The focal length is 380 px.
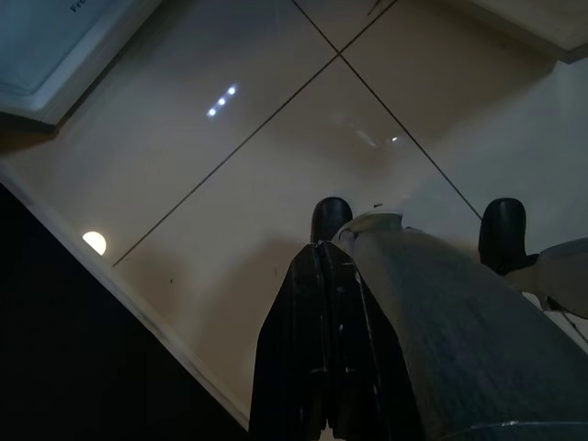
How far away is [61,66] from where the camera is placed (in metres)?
0.527

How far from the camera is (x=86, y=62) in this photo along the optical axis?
21.21 inches

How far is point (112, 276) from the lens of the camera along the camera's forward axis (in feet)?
2.060

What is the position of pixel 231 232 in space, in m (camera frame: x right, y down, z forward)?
(-0.113, 0.021, 0.631)

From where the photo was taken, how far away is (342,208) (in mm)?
610

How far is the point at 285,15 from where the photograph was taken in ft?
1.948

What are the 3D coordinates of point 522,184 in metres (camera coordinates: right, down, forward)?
(0.366, -0.060, 0.616)

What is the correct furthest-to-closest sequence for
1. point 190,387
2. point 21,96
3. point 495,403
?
1. point 190,387
2. point 21,96
3. point 495,403

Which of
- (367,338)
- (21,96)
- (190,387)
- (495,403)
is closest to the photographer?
(367,338)

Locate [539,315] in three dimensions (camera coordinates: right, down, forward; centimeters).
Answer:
(7.2, 2.8, 11.2)

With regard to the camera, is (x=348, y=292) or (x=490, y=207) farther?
(x=490, y=207)

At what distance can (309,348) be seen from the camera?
0.071 metres

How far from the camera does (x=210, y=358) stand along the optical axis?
637 millimetres

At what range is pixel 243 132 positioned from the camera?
0.617 meters

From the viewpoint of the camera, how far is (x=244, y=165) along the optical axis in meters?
0.622

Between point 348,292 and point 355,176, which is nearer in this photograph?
point 348,292

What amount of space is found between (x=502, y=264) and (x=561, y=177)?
0.175 m

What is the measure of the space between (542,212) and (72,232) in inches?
30.63

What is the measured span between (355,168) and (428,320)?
1.665 ft

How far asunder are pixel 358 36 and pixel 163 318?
0.560 m

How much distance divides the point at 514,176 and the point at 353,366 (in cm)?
65.3

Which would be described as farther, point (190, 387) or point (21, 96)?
point (190, 387)

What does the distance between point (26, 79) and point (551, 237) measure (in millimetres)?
833
